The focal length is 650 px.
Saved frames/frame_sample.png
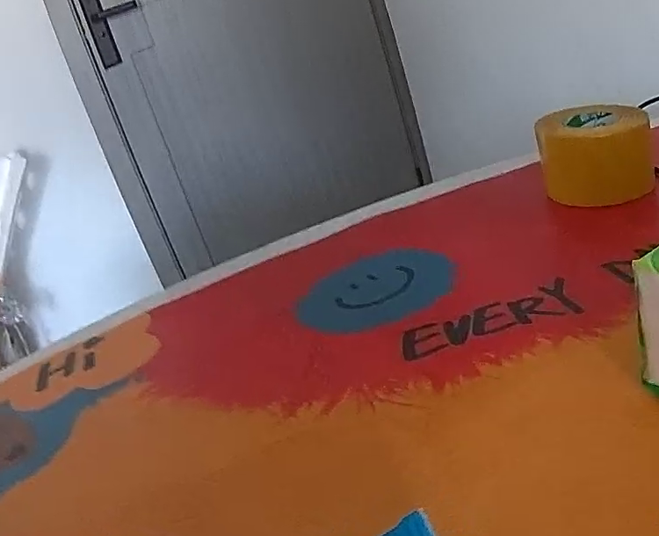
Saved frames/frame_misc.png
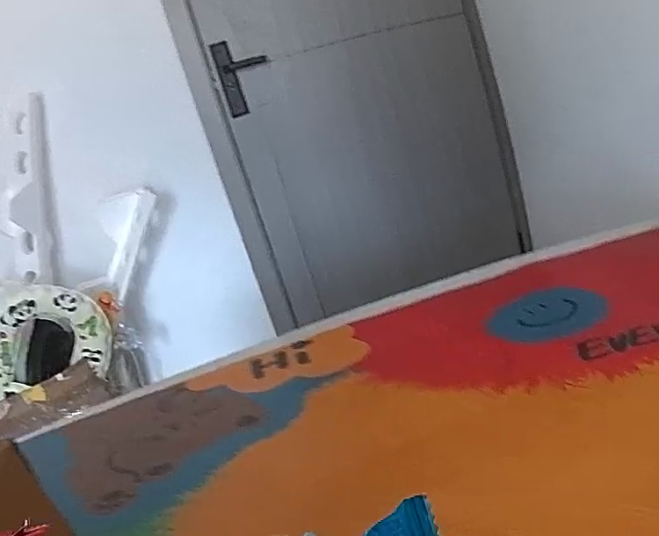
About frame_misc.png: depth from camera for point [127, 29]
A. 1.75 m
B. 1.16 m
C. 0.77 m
A.
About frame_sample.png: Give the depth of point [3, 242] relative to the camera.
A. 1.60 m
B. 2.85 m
A.
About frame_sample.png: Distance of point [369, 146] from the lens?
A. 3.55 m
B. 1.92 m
B.
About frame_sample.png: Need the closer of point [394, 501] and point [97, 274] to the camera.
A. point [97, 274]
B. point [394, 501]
B.
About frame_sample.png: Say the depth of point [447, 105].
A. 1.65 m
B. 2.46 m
A.
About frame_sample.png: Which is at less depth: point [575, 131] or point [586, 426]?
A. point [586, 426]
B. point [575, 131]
A.
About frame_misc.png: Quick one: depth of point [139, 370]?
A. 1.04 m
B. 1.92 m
B.
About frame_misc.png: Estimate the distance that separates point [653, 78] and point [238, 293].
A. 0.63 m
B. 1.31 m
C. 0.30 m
B.
